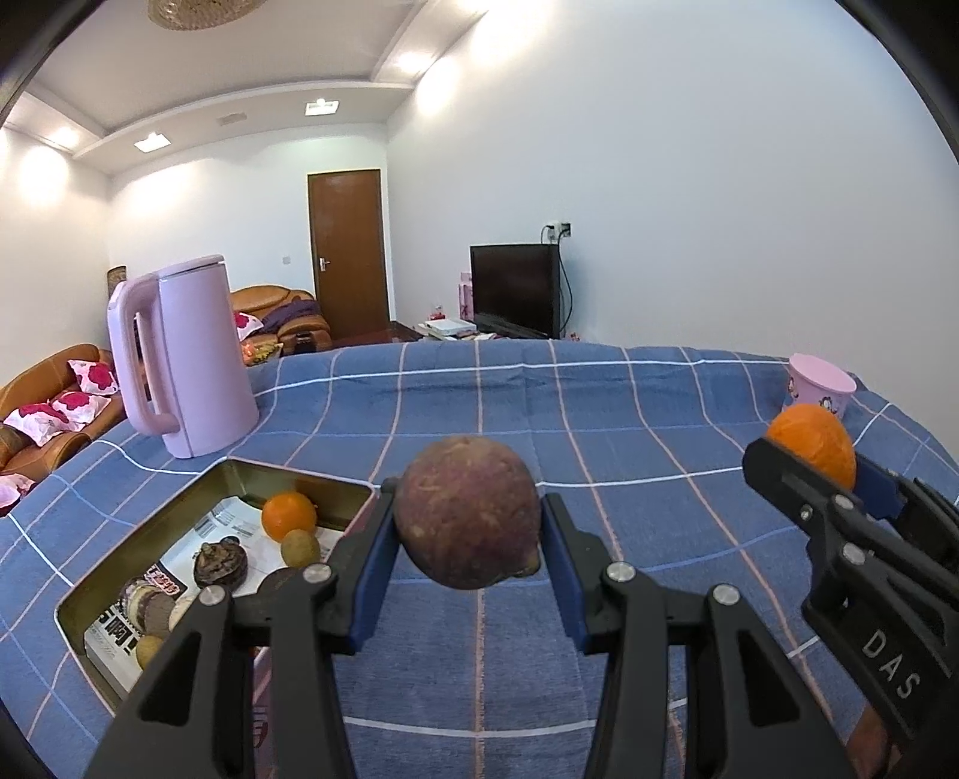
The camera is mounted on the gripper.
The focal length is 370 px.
Scanning the image like a line of English text, which would you come to first, the tall pink kettle or the round purple-brown fruit at pixel (467, 501)?
Answer: the tall pink kettle
Would the round purple-brown fruit at pixel (467, 501) have to shift right in the image to move horizontally toward the tall pink kettle?
Answer: no
